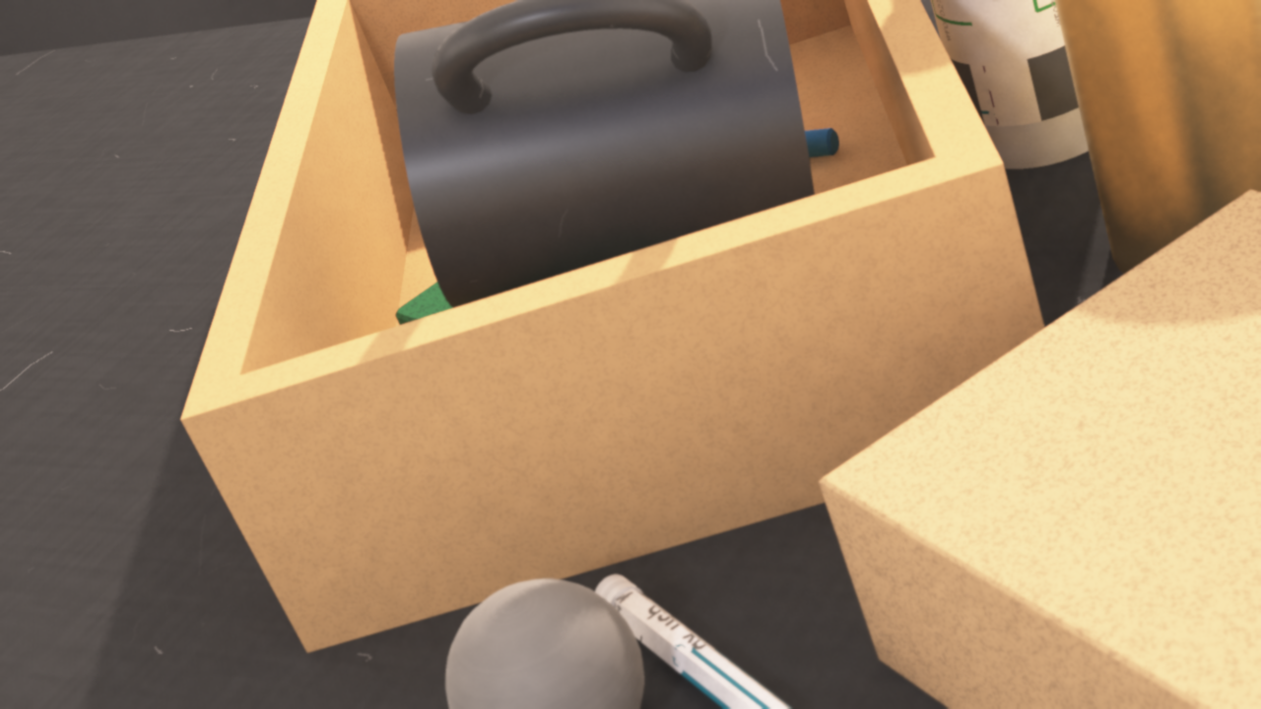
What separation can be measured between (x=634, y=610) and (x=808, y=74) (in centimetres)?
29.7

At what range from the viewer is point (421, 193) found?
0.47 meters

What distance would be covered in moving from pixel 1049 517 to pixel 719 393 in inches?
4.49

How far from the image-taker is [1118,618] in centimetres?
31.6

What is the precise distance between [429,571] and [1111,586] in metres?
0.20

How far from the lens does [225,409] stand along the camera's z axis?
1.439 ft

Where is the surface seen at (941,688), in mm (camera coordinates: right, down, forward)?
(64, 69, 381)

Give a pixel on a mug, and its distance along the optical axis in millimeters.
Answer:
(592, 132), 465 millimeters

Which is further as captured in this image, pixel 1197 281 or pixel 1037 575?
pixel 1197 281

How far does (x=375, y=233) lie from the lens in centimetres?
62.1

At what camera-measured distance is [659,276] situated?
42.5cm

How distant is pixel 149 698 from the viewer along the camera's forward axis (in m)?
0.48

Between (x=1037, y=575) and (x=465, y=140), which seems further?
(x=465, y=140)

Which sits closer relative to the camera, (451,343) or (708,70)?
(451,343)

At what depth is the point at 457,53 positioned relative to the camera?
0.44 m

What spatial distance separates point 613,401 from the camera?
441 mm

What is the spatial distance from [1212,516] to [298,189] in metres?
0.30

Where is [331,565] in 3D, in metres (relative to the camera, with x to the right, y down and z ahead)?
(-0.075, 0.053, 0.462)
